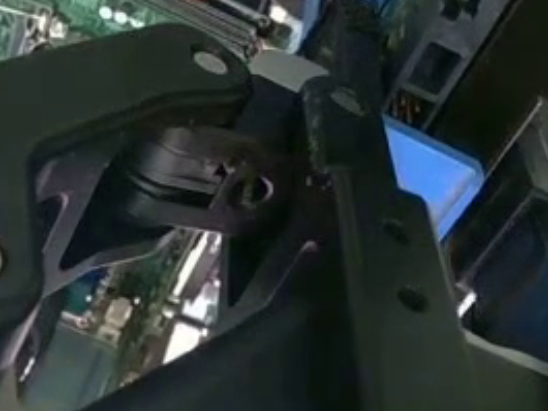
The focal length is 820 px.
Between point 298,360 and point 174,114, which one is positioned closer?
point 298,360

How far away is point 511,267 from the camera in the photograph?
4.87 inches

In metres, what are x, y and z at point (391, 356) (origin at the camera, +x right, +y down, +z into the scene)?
(0.010, 0.013, 0.073)

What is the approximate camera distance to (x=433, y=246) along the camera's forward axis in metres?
0.089

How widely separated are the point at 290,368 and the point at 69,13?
367 mm

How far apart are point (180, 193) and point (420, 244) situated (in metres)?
0.034

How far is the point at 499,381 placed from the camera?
0.084 m

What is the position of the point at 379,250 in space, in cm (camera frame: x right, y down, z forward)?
(1.1, 0.5, 8.4)

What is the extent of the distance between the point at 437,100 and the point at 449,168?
0.012 metres

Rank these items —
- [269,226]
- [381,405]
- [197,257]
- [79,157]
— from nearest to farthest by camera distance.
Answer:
[381,405], [79,157], [269,226], [197,257]

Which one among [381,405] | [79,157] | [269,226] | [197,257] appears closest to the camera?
[381,405]

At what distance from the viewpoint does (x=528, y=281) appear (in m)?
0.118

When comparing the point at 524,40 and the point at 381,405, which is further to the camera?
the point at 524,40

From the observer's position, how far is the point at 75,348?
0.463m

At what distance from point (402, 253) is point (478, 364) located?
14 mm

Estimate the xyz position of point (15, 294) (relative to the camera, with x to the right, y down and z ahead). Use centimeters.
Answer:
(-2.0, 0.7, 6.9)

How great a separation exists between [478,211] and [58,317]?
37.2 centimetres

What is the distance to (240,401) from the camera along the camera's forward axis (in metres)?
0.072

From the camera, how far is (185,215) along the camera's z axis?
0.108m

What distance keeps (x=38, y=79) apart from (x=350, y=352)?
0.149ft

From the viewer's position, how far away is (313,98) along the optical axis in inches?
4.38

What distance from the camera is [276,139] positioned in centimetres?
11.4
